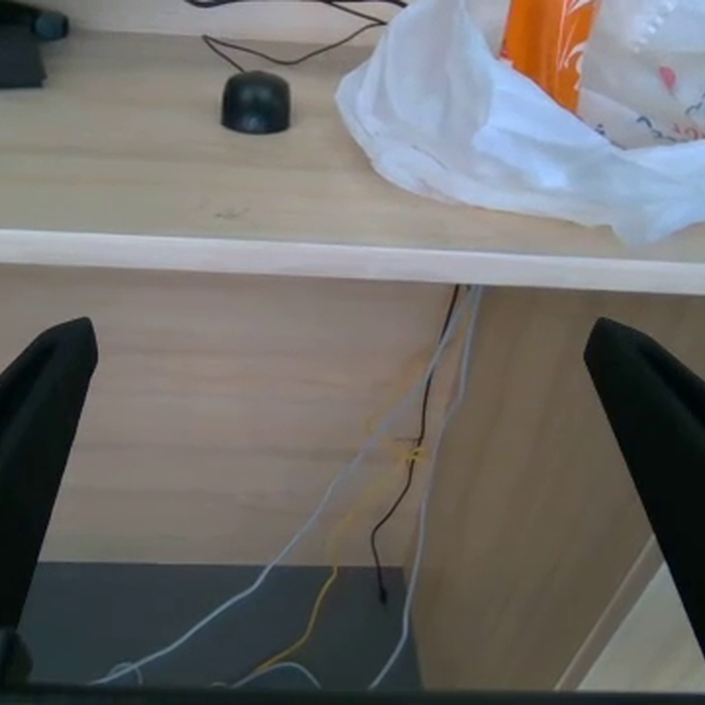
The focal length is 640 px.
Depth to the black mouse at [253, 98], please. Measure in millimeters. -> 457 mm
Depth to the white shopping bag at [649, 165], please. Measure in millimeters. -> 316 mm
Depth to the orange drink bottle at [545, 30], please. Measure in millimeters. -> 422 mm
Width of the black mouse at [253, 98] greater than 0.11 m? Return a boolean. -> false
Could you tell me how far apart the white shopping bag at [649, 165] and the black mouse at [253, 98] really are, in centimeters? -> 26.6 cm
